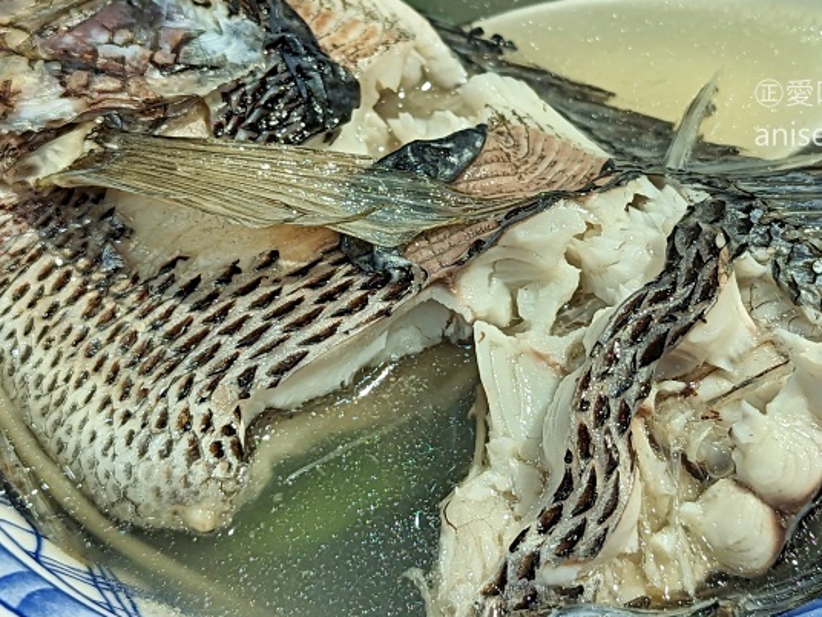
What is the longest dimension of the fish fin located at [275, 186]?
Around 58 mm, longest side.

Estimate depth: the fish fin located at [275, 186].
Somewhere near 197 mm.

